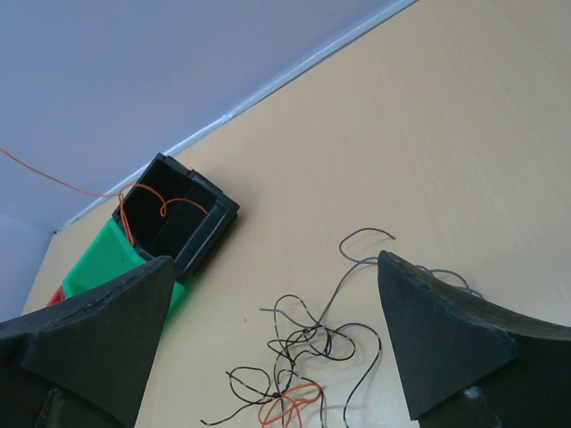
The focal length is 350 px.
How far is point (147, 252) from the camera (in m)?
0.42
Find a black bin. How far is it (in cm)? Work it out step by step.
Location: (191, 240)
Endpoints: (142, 257), (203, 176)
Apparent span = √((203 - 142)² + (257 - 176)²) = 101 px
Real span ≈ 12.2 cm
Distance = focal length · real span / apparent span = 350 · 12.2 / 101 = 42.3 cm
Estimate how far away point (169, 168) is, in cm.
52.3
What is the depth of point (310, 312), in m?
0.34
